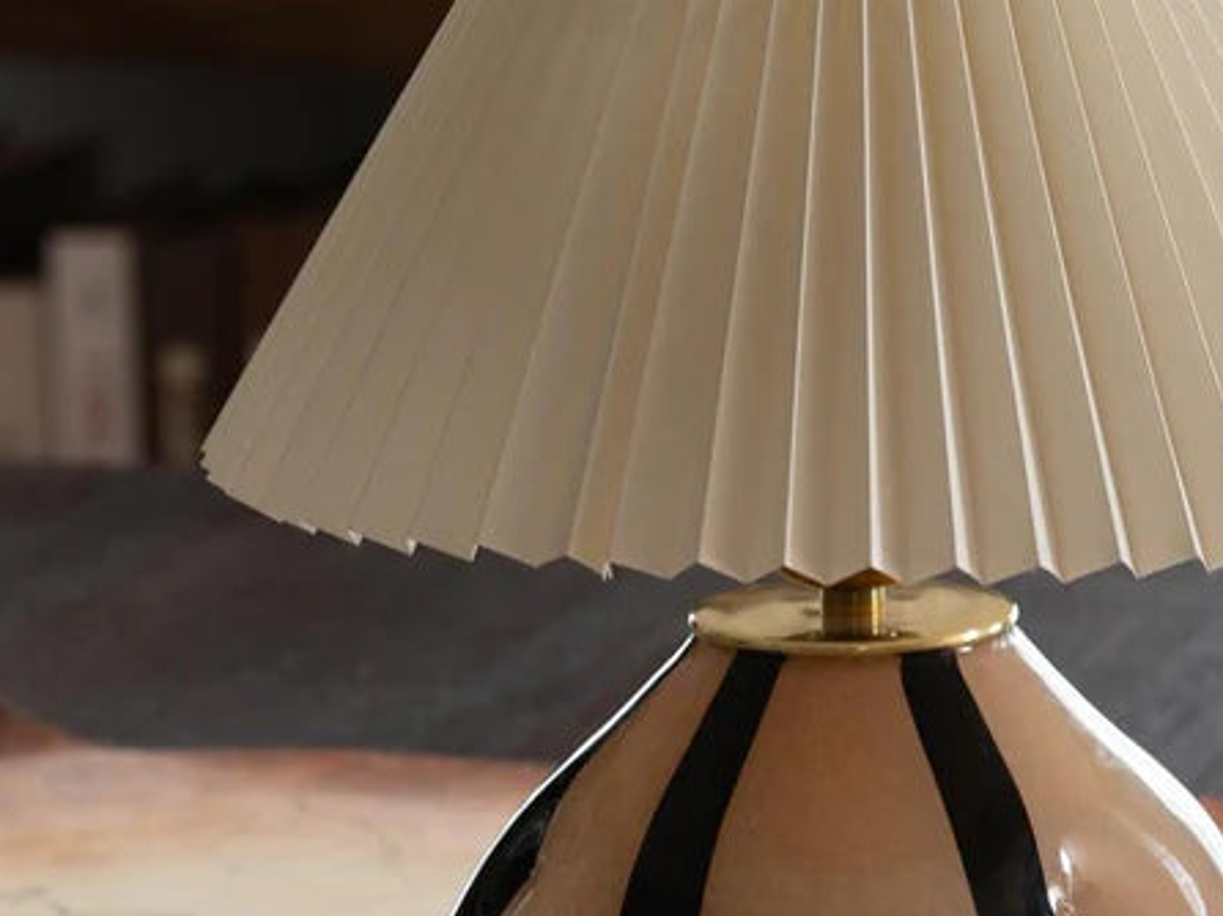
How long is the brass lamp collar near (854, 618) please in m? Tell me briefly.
0.08 m.

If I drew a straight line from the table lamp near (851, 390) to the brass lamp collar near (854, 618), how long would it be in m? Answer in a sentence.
It comes to 0.11 m.

